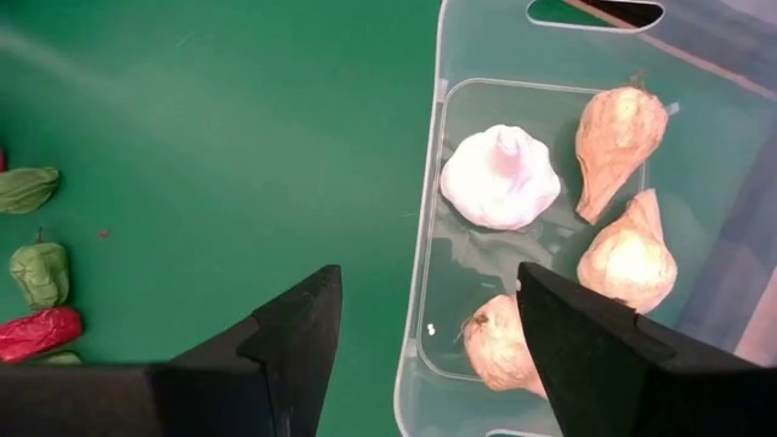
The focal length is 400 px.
Along the tool axis, the green pepper seen at column 39, row 260 sits beyond the tool tip by 99 millimetres.
The left-right offset of the green pepper seen at column 39, row 260 with respect to the end effector is 205 millimetres left.
